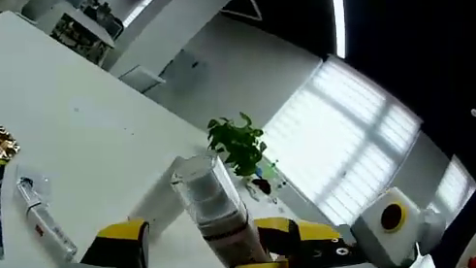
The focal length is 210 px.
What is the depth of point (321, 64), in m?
2.703
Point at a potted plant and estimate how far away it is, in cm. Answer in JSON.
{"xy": [239, 141], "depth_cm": 110.8}
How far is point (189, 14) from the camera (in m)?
2.745
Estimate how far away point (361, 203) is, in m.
1.938
